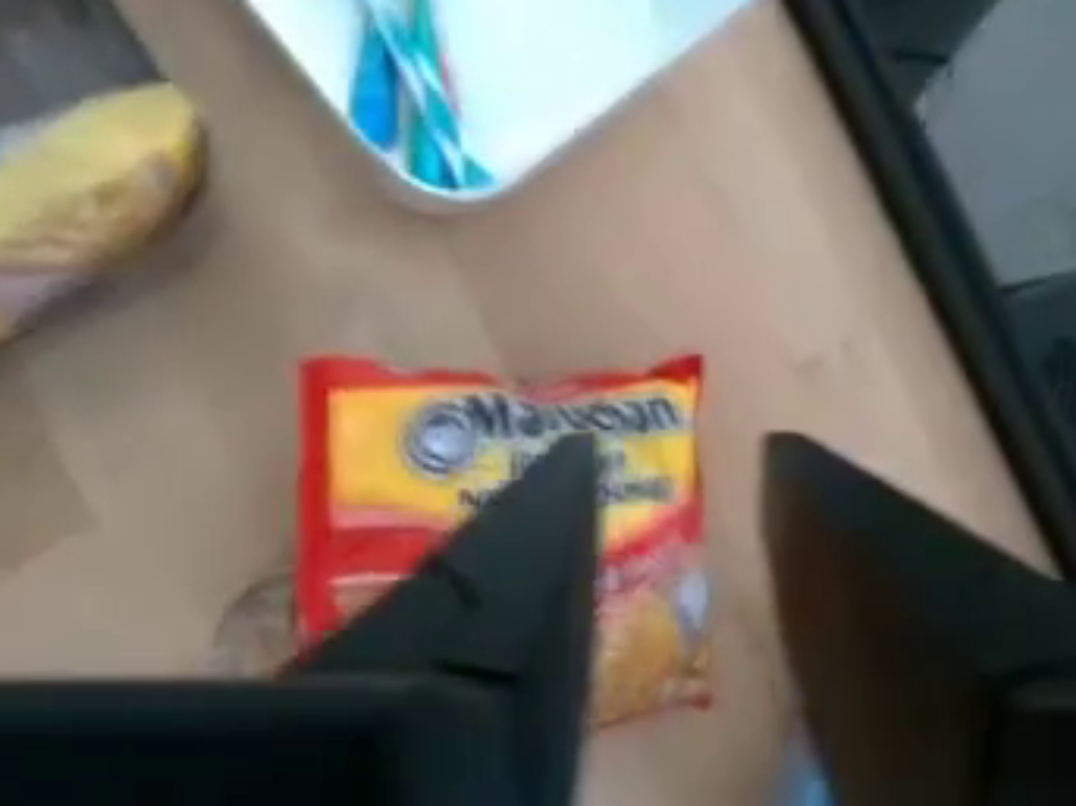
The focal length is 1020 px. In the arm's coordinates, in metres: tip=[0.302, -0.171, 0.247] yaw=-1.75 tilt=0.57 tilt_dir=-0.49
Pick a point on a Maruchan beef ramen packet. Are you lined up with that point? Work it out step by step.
Maruchan beef ramen packet: pixel (418, 437)
Spot straight below the gripper: (472, 480)
Error right in the image ≈ -0.020 m
Error up in the image ≈ 0.012 m
Image right, in the arm's axes = (cos(yaw), sin(yaw)) = (cos(-1.75), sin(-1.75)) = (-0.178, -0.984)
Image up, in the arm's axes = (-sin(yaw), cos(yaw)) = (0.984, -0.178)
Move = error right × image right + error up × image up = -0.020 × (-0.178, -0.984) + 0.012 × (0.984, -0.178) = (0.015, 0.018) m
New position = tip + move = (0.302, -0.171) + (0.015, 0.018) = (0.317, -0.153) m
Distance to move = √(0.015² + 0.018²) = 0.023 m
Lined up (within 0.02 m)? 0.023 ≥ 0.02, so no
